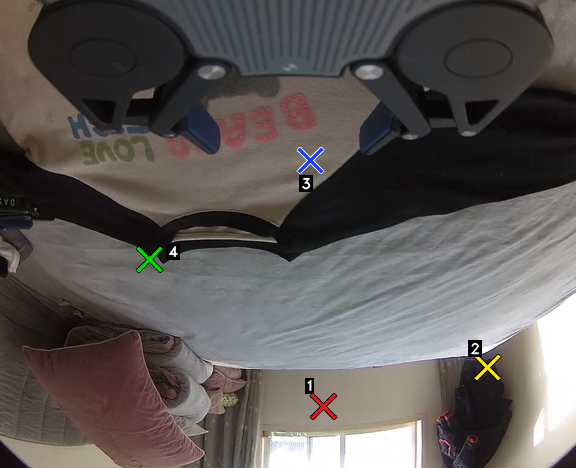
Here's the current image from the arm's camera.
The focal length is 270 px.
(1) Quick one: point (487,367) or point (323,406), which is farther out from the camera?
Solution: point (323,406)
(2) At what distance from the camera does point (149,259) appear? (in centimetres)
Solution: 33.4
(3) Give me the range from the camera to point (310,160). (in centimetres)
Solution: 19.1
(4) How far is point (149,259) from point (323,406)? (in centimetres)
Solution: 215.4
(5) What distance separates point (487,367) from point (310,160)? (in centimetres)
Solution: 222.6
